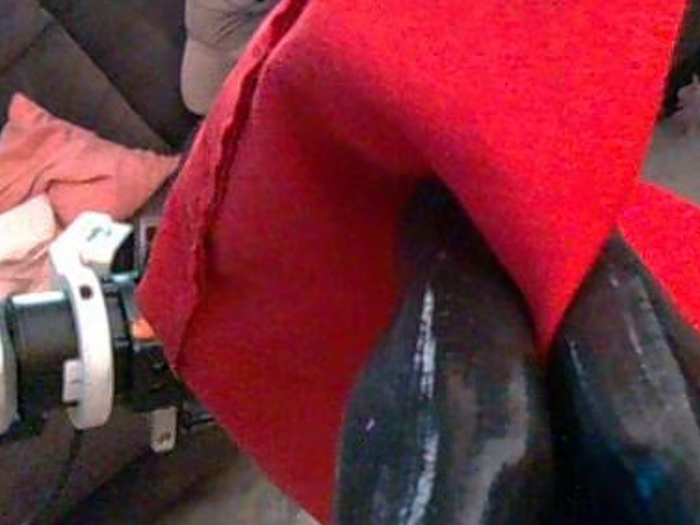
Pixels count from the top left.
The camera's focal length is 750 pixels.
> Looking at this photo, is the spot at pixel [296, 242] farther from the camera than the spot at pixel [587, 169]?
Yes.
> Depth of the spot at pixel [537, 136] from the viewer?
6.3 centimetres.
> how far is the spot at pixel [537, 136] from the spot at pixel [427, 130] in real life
1.1 centimetres.
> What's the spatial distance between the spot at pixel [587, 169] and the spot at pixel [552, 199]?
0.5 centimetres.
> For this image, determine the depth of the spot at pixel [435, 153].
6.9 centimetres.
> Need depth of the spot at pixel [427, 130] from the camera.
6.9 centimetres.
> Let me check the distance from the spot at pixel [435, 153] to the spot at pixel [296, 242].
3.7 centimetres.
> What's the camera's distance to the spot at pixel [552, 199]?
6.1 centimetres.
